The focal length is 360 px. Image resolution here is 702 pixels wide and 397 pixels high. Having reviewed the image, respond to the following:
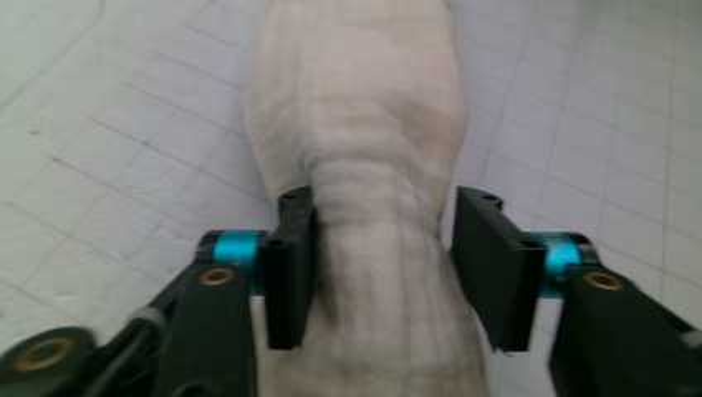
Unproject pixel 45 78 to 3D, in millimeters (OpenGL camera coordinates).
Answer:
(-122, 48, -142)

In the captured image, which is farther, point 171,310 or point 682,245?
point 682,245

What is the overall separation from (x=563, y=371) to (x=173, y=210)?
11.9 centimetres

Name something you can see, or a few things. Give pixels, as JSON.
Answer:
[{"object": "cloth", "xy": [356, 106]}]

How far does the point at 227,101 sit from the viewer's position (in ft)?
0.477

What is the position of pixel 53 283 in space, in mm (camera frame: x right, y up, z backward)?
(-92, -26, -110)

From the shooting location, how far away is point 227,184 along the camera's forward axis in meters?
0.130

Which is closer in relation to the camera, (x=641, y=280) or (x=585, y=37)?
(x=641, y=280)

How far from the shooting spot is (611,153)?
0.499 ft

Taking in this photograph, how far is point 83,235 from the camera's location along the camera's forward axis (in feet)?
0.384

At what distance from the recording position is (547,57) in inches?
6.84

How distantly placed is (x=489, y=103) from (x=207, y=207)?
0.406 ft

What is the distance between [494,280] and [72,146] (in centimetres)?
14.8

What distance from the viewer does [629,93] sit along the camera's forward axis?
0.552 feet

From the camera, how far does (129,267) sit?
0.375 ft

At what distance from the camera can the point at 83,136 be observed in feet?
0.435

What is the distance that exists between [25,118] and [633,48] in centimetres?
27.5

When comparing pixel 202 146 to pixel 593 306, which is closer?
pixel 593 306
